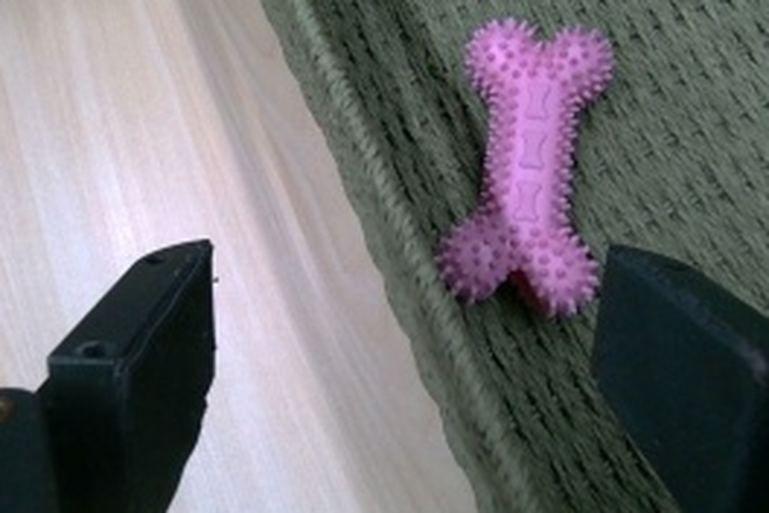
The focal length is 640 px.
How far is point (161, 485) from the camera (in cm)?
7.9
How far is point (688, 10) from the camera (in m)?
0.28
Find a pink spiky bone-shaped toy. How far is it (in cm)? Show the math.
Location: (537, 80)
Edge pixels: (515, 282), (548, 45)
Size in the image = sqrt((548 - 515)**2 + (282 - 45)**2) = 239 px
Physical size ~ 9.5 cm
Depth = focal length * physical size / size in the image = 640 * 9.5 / 239 = 25.4 cm
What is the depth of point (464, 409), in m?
0.14
